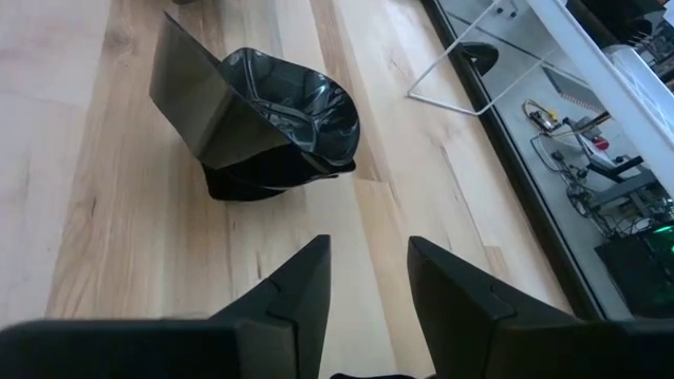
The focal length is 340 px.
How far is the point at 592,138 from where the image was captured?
3.35 metres

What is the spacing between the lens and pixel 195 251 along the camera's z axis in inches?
7.38

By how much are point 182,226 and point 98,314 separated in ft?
0.18

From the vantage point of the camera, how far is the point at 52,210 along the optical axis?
0.16m

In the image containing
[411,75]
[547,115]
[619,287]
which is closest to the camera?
[411,75]

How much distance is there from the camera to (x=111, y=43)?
0.748ft

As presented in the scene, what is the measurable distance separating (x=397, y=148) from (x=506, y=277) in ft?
0.51

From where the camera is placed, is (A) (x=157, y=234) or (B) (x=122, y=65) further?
(B) (x=122, y=65)

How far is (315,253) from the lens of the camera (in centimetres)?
9.0

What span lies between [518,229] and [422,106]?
0.17m

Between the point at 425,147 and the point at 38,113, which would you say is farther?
the point at 425,147

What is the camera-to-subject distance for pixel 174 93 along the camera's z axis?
0.497 ft

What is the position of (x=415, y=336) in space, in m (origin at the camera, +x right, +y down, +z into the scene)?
(0.053, 0.099, 0.230)

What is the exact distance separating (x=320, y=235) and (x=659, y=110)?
32.3cm

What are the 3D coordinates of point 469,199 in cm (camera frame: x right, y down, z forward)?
(13.3, 0.9, 34.3)

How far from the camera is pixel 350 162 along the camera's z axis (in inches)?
7.06

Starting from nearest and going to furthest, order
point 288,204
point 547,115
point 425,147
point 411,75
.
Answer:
point 288,204 < point 425,147 < point 411,75 < point 547,115

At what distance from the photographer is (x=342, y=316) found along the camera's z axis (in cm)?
21.1

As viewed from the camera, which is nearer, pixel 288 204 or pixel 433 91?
pixel 288 204

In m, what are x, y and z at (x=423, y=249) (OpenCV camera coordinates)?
(0.024, 0.016, 0.094)

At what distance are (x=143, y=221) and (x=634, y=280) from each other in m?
2.95

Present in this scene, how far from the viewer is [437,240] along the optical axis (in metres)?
0.29

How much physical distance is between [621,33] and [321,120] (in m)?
0.25
